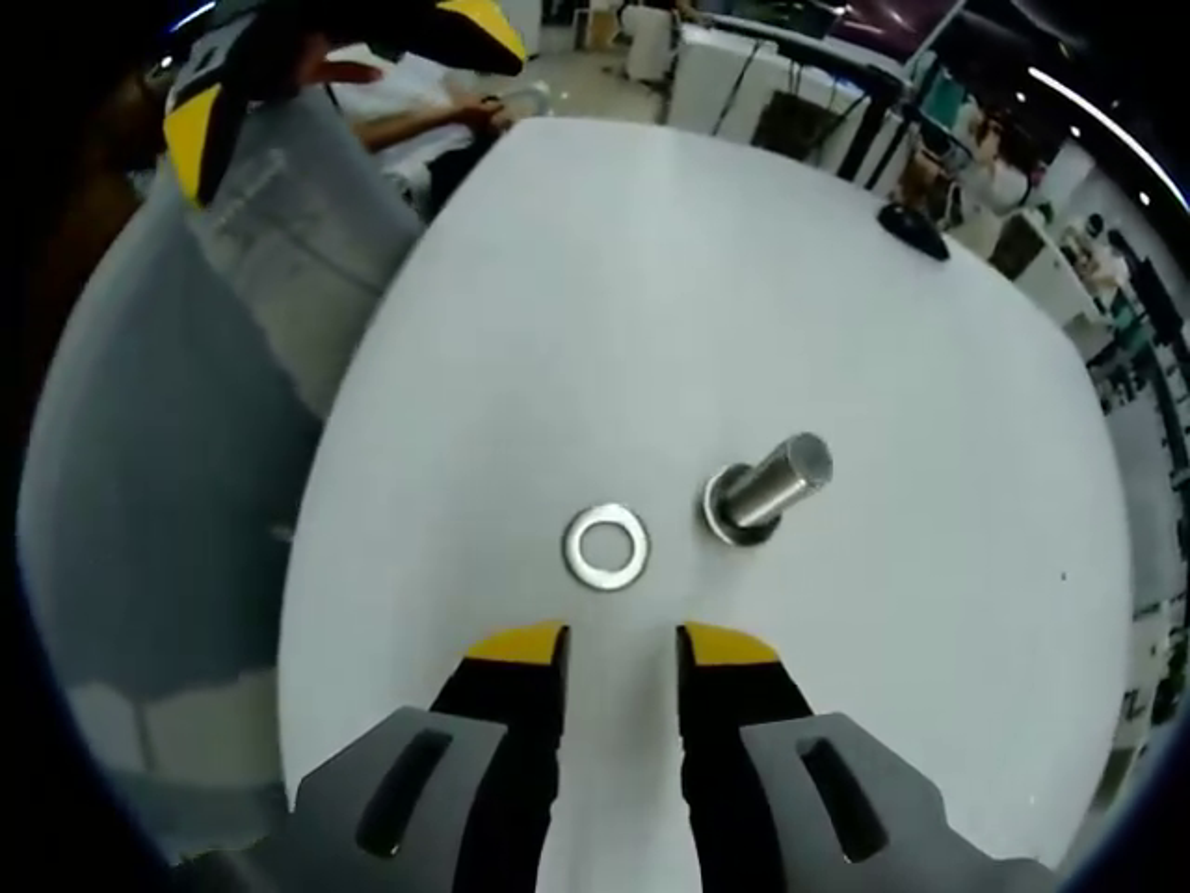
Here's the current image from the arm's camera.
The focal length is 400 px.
Ignore everything else; how wide is the shiny silver washer at column 608, row 512 in mm?
=> 35 mm
